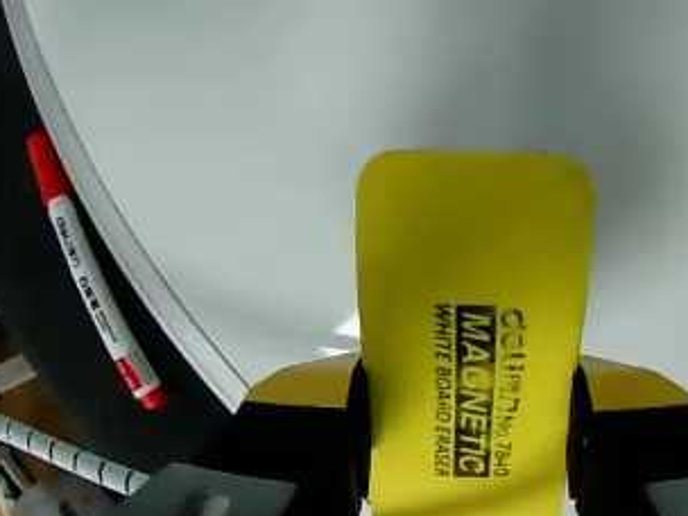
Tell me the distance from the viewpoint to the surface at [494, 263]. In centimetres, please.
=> 8.8 cm
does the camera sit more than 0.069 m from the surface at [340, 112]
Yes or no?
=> Yes
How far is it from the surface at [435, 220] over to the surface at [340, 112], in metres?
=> 0.094 m
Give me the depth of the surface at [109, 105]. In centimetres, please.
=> 19.6 cm
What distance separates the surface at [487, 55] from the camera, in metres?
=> 0.152 m
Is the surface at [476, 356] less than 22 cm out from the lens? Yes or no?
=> Yes
